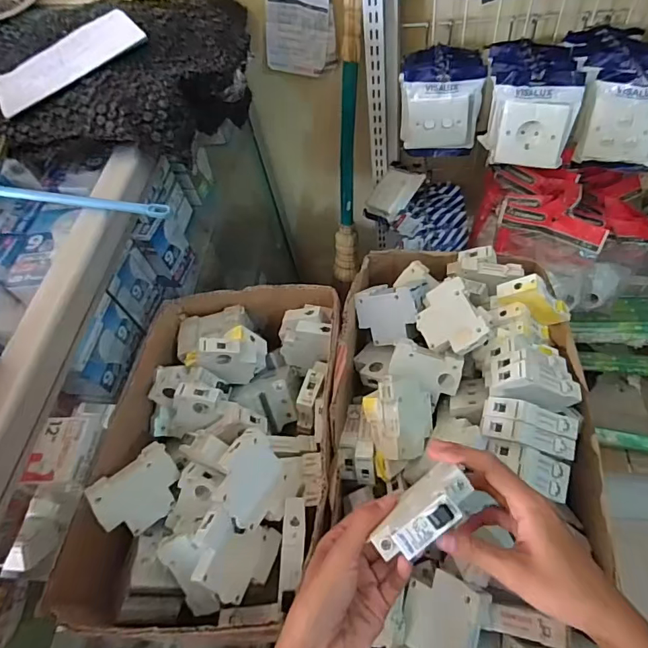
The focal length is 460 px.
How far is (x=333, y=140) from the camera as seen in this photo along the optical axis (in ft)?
3.211

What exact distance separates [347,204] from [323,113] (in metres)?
0.189

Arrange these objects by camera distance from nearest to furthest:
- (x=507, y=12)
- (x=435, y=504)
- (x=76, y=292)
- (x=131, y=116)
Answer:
(x=435, y=504) → (x=76, y=292) → (x=131, y=116) → (x=507, y=12)

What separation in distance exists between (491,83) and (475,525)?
1.904 ft

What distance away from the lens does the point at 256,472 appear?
1.443 feet

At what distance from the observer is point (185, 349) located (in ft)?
1.902

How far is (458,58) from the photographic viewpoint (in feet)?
2.125

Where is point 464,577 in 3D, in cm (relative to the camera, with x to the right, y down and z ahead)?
(11.1, 19.4, 37.4)

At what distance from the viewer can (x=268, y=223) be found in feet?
3.511

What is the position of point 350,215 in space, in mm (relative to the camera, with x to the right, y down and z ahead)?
(61, -241, 986)

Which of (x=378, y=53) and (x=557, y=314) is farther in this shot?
(x=378, y=53)

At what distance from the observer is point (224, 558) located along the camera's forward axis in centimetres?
42.3

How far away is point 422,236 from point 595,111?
1.114 feet

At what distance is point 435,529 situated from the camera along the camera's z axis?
11.79 inches

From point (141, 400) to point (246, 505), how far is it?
0.196 m

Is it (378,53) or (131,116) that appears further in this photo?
(378,53)

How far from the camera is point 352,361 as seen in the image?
1.909 feet

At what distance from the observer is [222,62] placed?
562 mm

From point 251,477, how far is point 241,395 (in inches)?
4.99

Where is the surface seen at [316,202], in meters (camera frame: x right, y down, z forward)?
(-0.016, -0.315, 1.158)

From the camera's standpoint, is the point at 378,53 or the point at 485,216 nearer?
the point at 378,53

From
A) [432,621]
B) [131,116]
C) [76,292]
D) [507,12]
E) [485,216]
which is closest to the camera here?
[432,621]

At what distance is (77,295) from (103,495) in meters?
0.191
